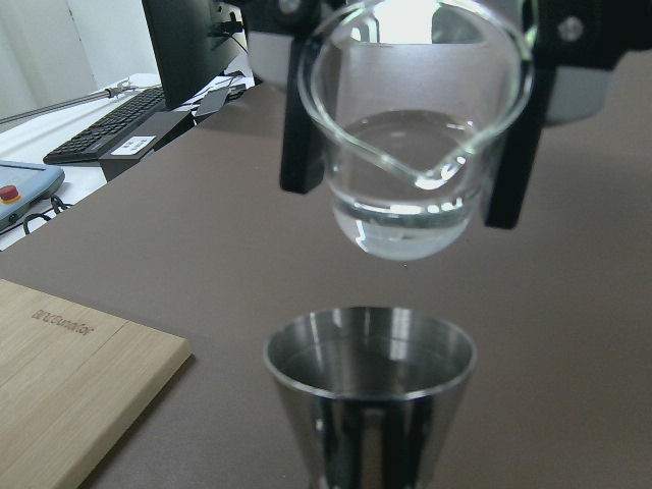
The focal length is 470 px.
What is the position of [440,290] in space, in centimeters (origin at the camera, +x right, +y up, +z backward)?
(10.3, -3.9, -42.8)

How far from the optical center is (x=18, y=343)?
394mm

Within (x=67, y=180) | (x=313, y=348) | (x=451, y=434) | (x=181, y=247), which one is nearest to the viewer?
(x=313, y=348)

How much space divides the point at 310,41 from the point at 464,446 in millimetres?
281

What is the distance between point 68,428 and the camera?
32.3 cm

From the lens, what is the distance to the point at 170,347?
37.6 cm

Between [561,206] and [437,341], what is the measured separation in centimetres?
35.3

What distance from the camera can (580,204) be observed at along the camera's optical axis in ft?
1.710

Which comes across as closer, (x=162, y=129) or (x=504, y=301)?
(x=504, y=301)

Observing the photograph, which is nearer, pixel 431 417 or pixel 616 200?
pixel 431 417

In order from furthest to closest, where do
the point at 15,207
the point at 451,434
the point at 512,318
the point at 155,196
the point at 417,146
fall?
the point at 15,207 > the point at 155,196 > the point at 512,318 > the point at 451,434 > the point at 417,146

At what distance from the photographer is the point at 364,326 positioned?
225mm

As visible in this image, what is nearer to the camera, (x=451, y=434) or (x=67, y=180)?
(x=451, y=434)

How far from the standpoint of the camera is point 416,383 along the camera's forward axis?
215 millimetres

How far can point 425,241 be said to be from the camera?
11.7 centimetres

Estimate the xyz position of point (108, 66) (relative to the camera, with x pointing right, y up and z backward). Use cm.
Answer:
(-97.5, 80.9, -211.6)

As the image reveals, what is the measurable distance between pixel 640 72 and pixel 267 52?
3.207ft

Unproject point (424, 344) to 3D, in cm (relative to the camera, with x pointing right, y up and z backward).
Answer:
(4.9, -4.8, -23.5)

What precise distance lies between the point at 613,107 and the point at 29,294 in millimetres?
825

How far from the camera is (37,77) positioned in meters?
2.138

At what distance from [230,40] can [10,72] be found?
168.2cm

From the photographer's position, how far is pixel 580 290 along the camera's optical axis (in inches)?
16.24

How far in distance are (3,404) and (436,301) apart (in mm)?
348
